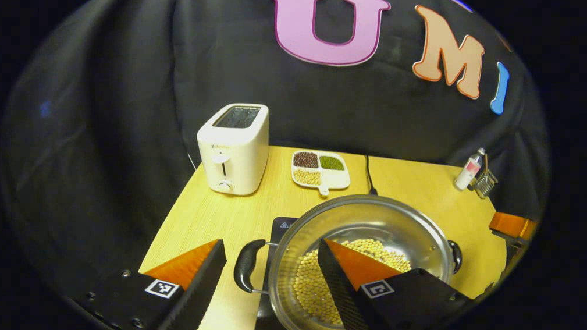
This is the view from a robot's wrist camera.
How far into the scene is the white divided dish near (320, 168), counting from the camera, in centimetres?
44.0
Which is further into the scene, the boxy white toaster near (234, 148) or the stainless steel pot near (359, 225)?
boxy white toaster
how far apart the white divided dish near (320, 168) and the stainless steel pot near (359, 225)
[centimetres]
20.5
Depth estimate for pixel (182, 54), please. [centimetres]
35.8
